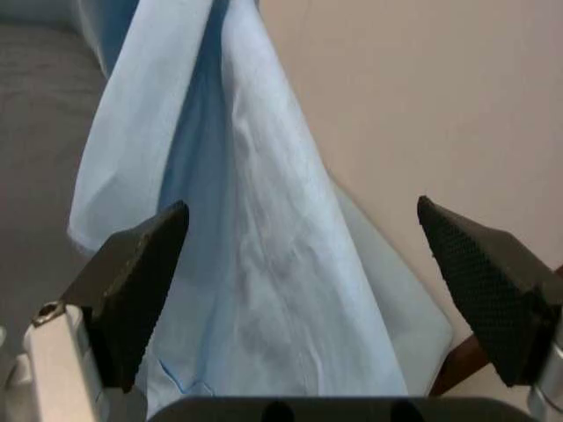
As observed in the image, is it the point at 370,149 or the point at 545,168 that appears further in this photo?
the point at 370,149

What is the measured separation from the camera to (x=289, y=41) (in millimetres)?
800

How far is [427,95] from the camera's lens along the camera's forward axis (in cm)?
60.7

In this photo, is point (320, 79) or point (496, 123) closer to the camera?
point (496, 123)

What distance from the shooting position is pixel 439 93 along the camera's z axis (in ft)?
1.938

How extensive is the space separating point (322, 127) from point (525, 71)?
43.6cm

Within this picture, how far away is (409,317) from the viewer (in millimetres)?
653

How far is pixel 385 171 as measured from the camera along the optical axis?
0.710m

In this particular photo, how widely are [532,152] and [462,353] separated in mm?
348

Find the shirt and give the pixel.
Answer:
[255,265]

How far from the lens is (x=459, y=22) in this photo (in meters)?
0.538

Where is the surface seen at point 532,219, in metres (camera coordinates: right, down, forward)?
(0.488, 0.009, 0.541)

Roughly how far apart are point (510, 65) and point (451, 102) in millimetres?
100

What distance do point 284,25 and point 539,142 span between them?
0.616 m

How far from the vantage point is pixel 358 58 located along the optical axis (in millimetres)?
683

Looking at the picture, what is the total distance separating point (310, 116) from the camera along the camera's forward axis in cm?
81.6

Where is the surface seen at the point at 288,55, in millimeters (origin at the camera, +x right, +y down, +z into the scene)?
(28, -340, 822)
